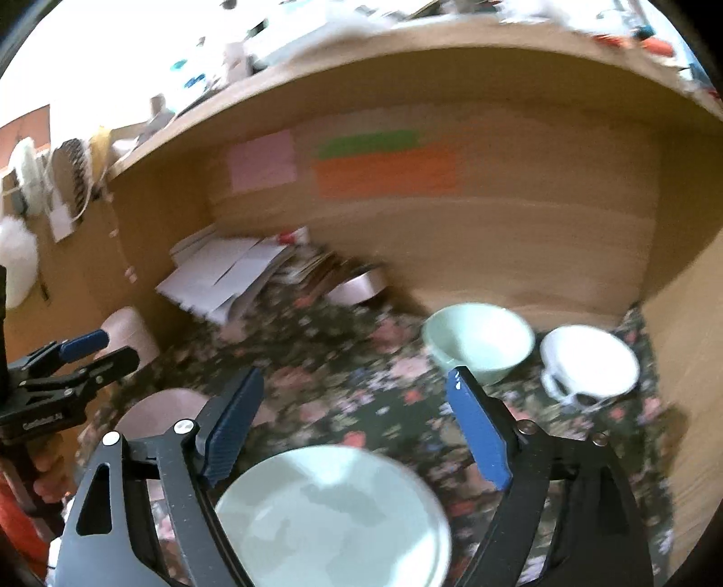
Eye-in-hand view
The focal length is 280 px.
Operator: How far from the point at <386, 412> is the point at <549, 151>?
a) 692mm
b) 376mm
Robot: b
Operator: Depth to the point at <549, 151>, please.
a) 419mm
b) 244mm
Robot: b
Operator: Compute the depth of the green bowl near <479, 344> in camera coordinates.
a) 548mm
b) 800mm
c) 375mm
Robot: c
Operator: How far from the camera would you say the point at <212, 204> is?
a) 493mm
b) 256mm
Robot: a
Operator: What's the depth of the point at <585, 250> in this frame?
a) 521mm
b) 282mm
Robot: b
Operator: What is the distance between the camera and the point at <177, 178>?
a) 411mm
b) 194mm
c) 867mm
Robot: a
Operator: distance camera the point at <184, 137>
a) 147mm
b) 208mm
Robot: b
Operator: Camera distance of the point at <372, 296>?
a) 377mm
b) 589mm
Robot: a
